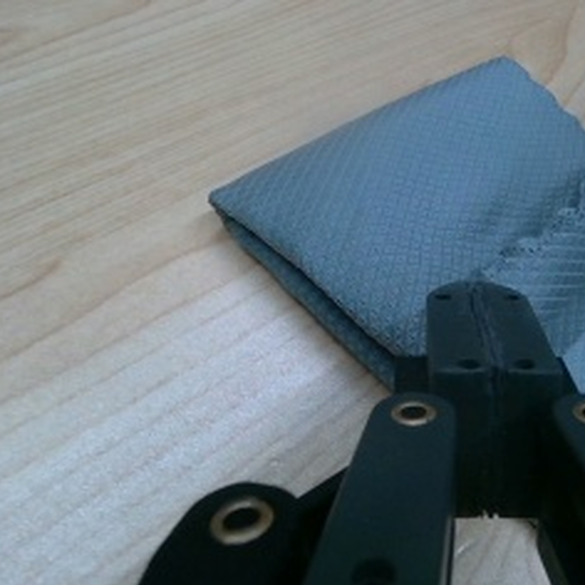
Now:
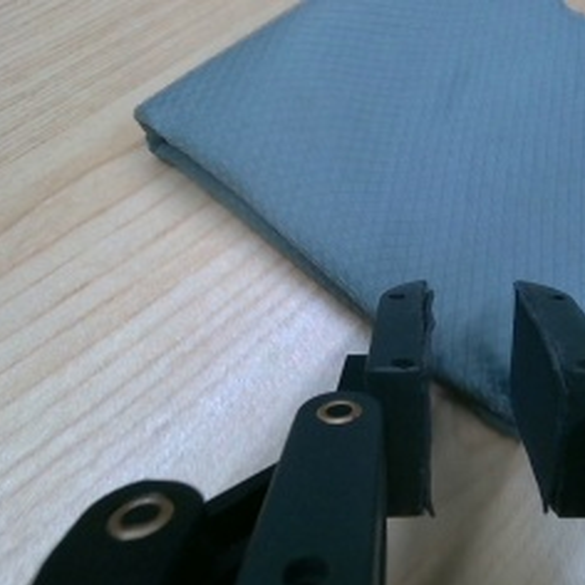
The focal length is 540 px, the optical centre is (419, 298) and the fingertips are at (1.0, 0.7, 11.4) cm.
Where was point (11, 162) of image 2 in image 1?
[95, 240]
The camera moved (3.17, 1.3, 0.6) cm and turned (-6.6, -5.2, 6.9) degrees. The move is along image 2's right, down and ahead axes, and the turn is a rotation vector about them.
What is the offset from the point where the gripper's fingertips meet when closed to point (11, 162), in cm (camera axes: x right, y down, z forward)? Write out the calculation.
Match in image 1: (95, 240)
Lens distortion: small
Without the rotation = (95, 240) rotated by (6.6, 5.2, -6.9) degrees = (146, 216)
Disparity in x = 146 - 11 = 135 px
Pixels from centre = 146 - 419 = -273 px
Depth = (focal length · move right - pixels from centre · move ahead) / disparity = (540 · 3.17 - (-273) · 0.6) / 135 = (1711.8 - (-163.8)) / 135 = 1875.6 / 135 = 13.9 cm
Right of the camera = (x - centre x) · depth / focal length = (11 - 419) · 13.9 / 540 = -10.5 cm
Down from the camera = (y - centre y) · depth / focal length = (162 - 298) · 13.9 / 540 = -3.5 cm
From the fingertips = (right, down, depth) - fingertips = (-10.5, -3.5, 13.9) - (1.0, 0.7, 11.4) = (-11.5, -4.2, 2.5) cm
Between the fingers? no
